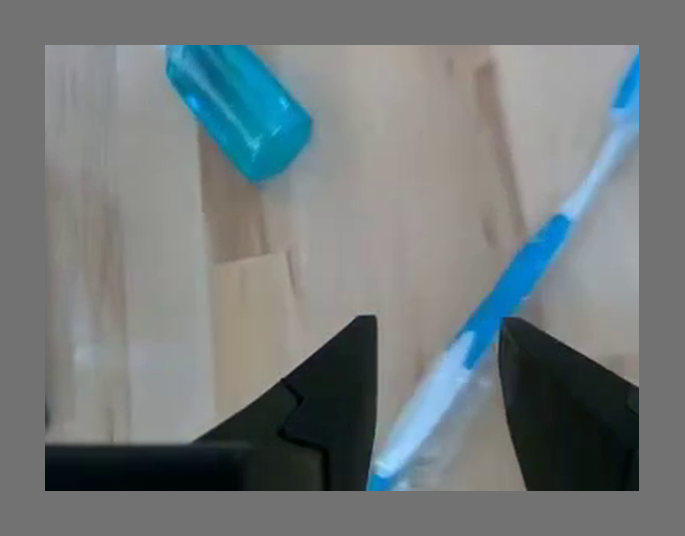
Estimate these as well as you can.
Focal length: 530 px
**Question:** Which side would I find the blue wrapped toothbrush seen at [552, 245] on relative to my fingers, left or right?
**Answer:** right

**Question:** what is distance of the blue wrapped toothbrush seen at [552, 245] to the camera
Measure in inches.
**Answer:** approximately 7.0 inches

